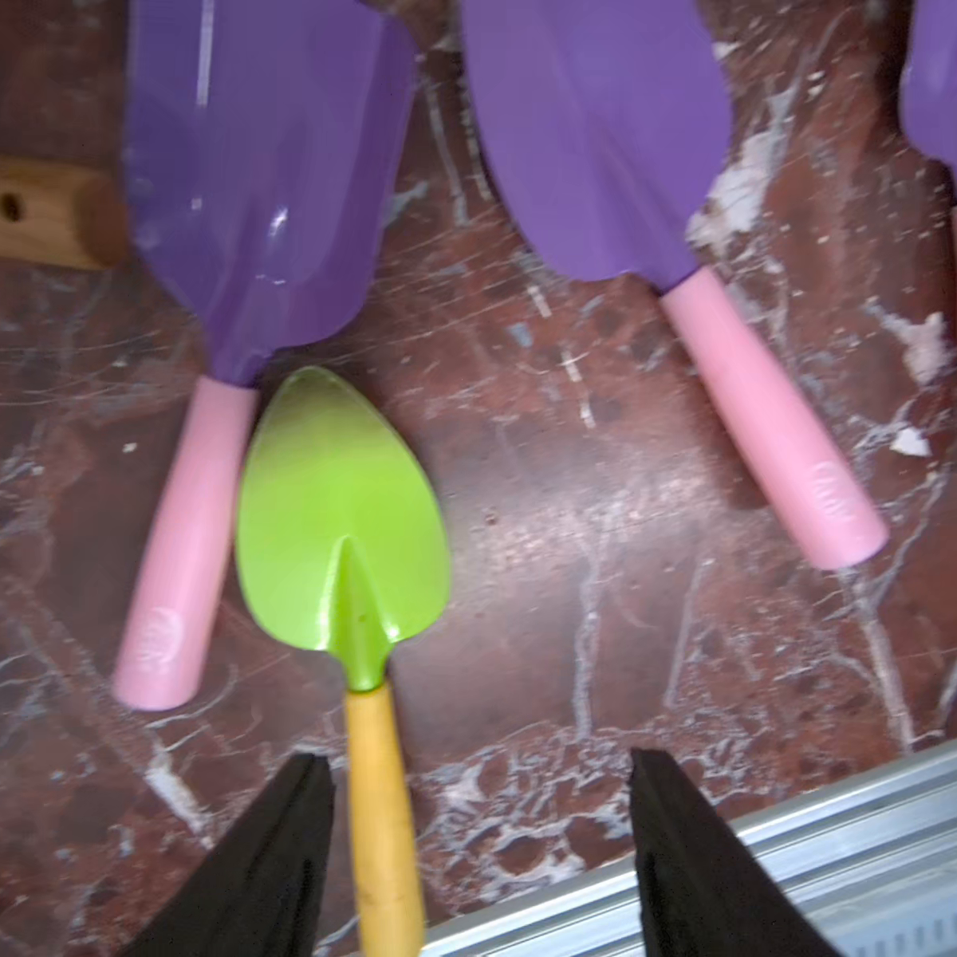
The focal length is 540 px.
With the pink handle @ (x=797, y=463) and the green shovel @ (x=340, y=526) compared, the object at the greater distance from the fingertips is the pink handle.
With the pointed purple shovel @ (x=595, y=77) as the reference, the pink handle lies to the right in the picture.
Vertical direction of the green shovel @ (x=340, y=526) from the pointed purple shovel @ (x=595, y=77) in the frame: down
